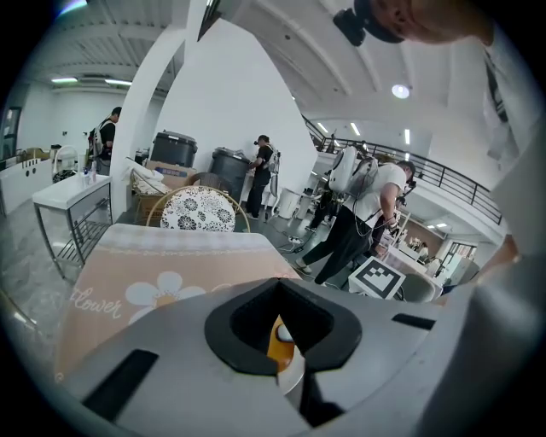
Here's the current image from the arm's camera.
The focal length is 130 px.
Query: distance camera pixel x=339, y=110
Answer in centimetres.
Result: 414.8
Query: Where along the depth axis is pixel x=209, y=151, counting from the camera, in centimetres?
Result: 194.5
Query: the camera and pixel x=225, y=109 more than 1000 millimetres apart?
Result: Yes
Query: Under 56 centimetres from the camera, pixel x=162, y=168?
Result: No
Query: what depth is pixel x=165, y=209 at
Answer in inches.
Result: 20.6
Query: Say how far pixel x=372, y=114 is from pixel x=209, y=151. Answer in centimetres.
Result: 595.3
